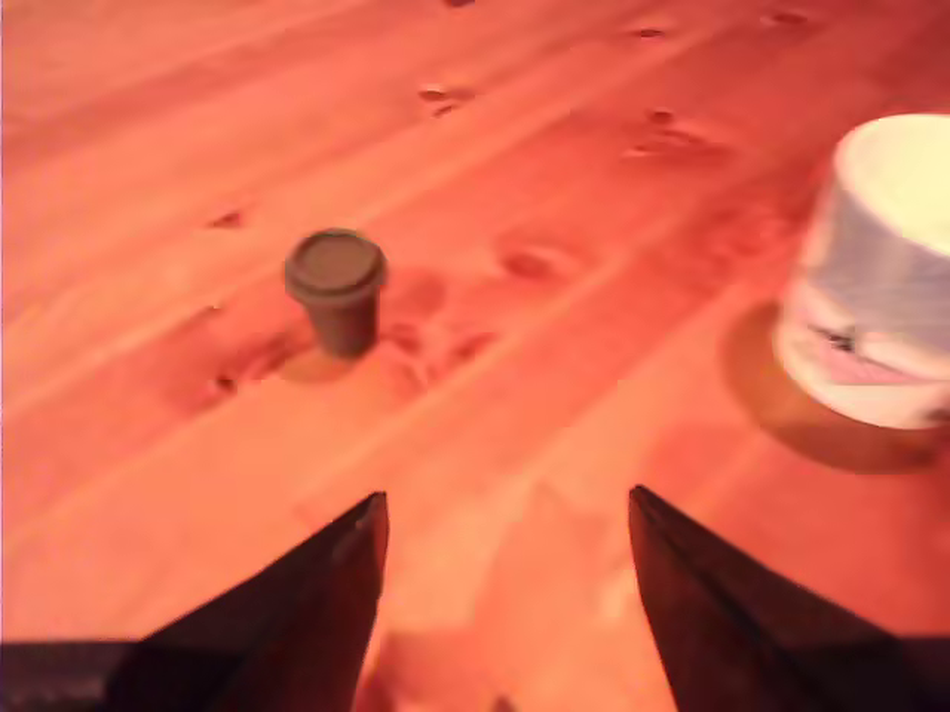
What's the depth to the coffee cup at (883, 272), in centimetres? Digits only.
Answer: 20.1
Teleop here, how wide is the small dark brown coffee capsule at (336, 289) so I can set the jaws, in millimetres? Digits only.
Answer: 32
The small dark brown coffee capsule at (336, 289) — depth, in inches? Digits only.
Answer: 9.1
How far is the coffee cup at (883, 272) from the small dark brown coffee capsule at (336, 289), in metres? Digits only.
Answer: 0.173
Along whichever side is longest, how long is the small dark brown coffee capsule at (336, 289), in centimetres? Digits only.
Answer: 4.8
